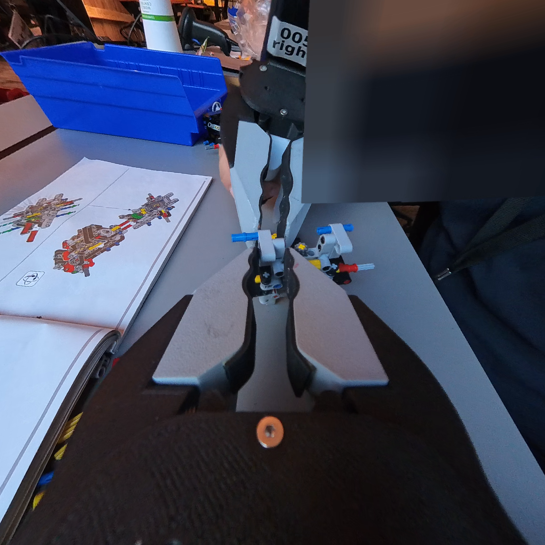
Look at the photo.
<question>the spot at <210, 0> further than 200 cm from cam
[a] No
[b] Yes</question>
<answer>b</answer>
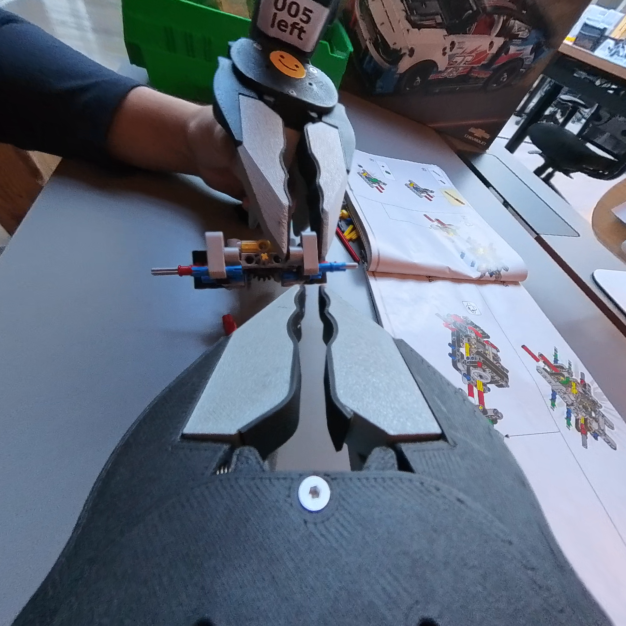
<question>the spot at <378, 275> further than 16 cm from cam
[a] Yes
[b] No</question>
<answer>a</answer>
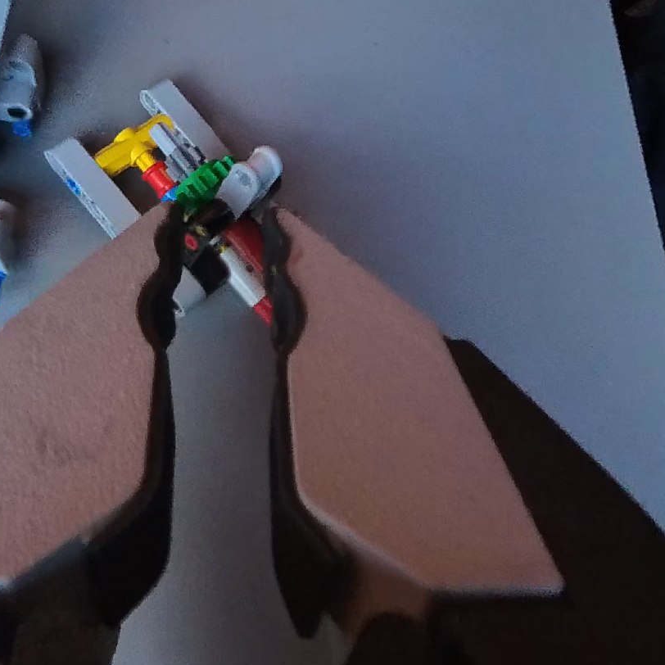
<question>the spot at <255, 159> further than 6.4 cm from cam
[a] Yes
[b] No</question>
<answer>a</answer>
